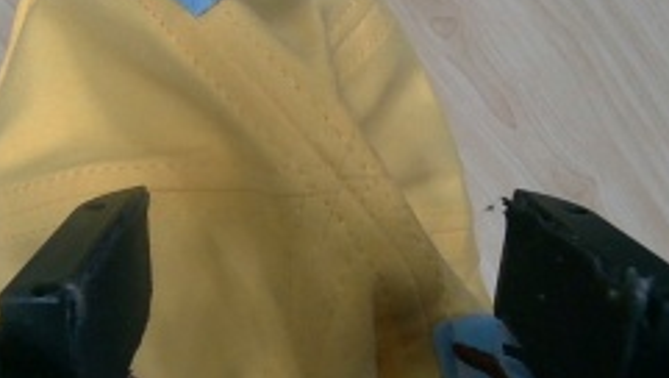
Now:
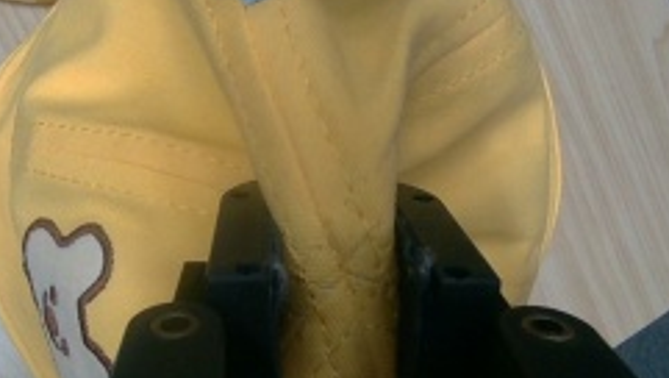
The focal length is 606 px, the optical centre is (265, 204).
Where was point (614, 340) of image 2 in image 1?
out of view
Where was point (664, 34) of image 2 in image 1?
out of view
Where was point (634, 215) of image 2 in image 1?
out of view
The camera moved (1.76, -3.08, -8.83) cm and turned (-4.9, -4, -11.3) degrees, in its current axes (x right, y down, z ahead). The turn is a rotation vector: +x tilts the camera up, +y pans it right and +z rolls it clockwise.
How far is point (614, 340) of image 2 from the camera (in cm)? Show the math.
Match in image 1: out of view, so can't triangulate
Depth by eye ≈ 38.6 cm
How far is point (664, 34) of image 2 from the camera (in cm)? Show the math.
Match in image 1: out of view, so can't triangulate
Depth by eye ≈ 40.1 cm
